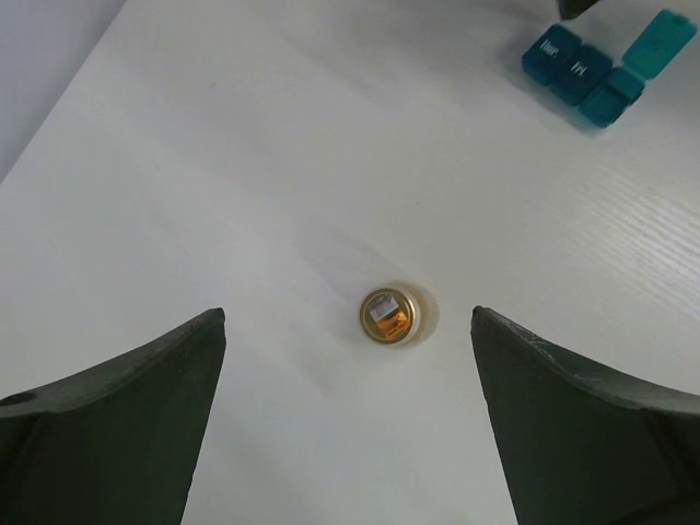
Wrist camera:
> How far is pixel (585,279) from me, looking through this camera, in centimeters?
I'd say 32.9 centimeters.
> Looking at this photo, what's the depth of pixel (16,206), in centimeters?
It's roughly 51.4 centimeters from the lens.
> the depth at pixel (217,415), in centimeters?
Depth: 40.8 centimeters.
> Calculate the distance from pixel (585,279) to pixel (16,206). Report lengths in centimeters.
~62.3 centimeters
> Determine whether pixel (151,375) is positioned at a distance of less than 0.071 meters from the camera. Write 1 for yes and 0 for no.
0
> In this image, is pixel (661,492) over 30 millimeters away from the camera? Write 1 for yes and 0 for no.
1
